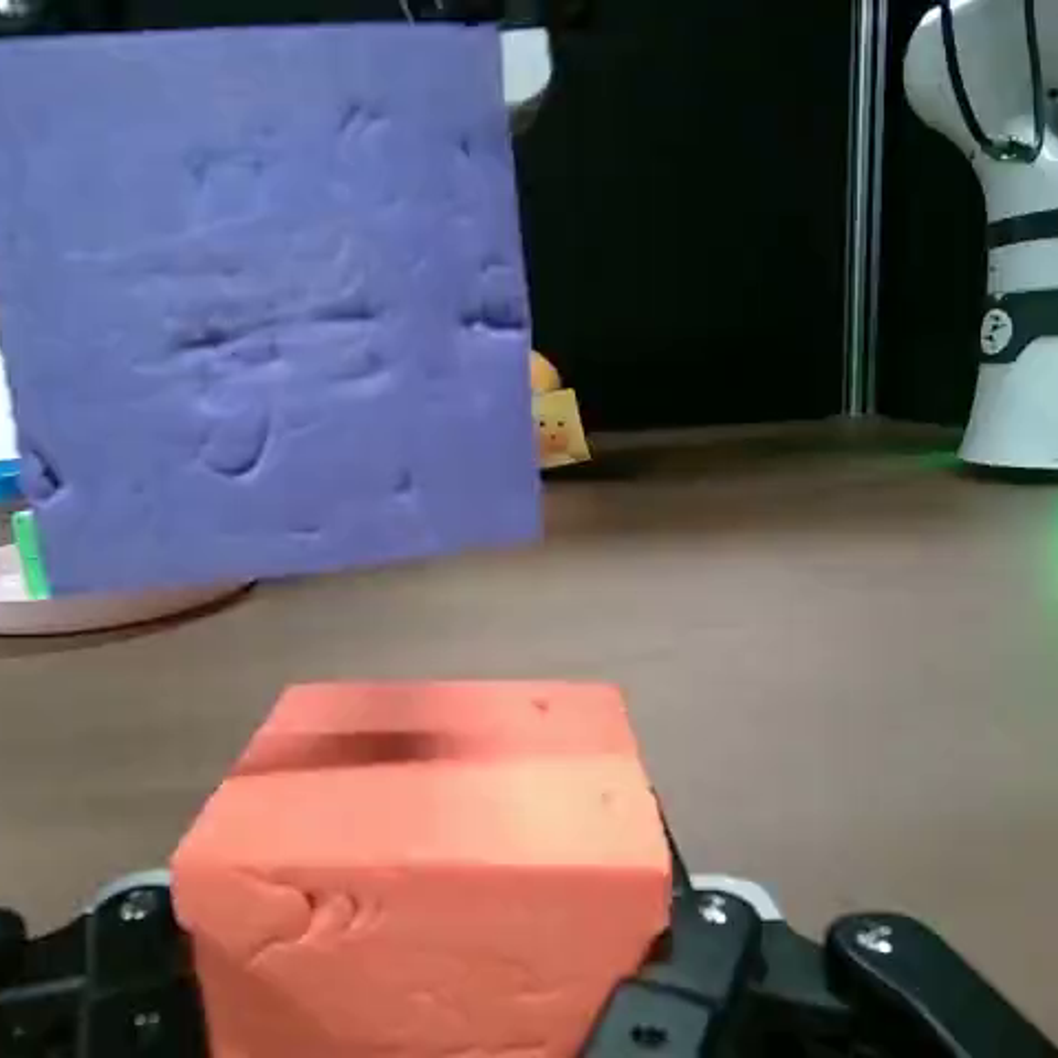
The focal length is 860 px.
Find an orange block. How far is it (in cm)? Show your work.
Pixel: (424, 871)
Edges: (173, 870), (668, 870)
Size in pixels = 668 - 173 = 495 px
Physical size ~ 5.7 cm
Depth = focal length * physical size / size in pixels = 860 * 5.7 / 495 = 9.9 cm
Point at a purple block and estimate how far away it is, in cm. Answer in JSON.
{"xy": [247, 232], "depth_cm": 9.7}
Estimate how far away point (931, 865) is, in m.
0.196
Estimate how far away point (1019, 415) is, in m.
0.679
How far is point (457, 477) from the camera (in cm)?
10.7
